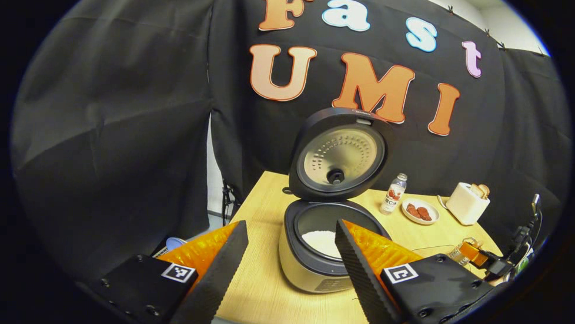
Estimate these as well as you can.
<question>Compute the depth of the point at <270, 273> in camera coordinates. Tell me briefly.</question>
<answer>Its depth is about 0.390 m.</answer>
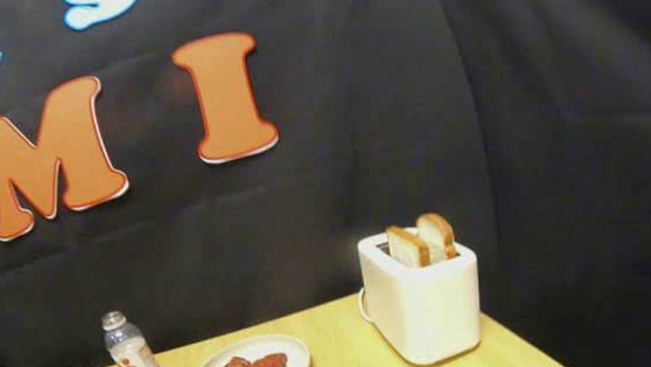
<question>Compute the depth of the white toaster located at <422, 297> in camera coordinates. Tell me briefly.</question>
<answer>Its depth is about 0.445 m.</answer>
